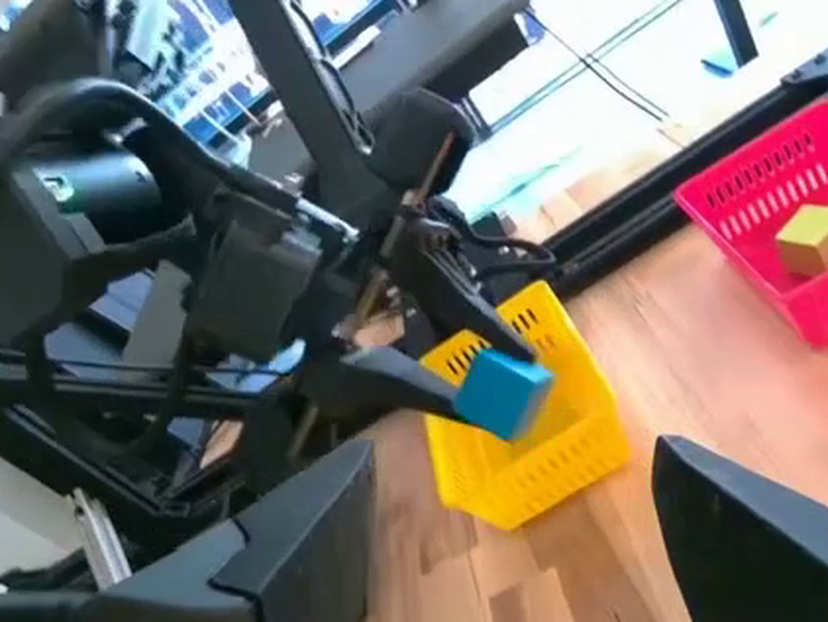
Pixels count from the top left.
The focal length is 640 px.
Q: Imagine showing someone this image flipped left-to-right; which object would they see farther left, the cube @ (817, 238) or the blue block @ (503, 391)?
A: the cube
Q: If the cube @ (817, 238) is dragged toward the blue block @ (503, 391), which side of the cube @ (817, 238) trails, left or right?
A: right
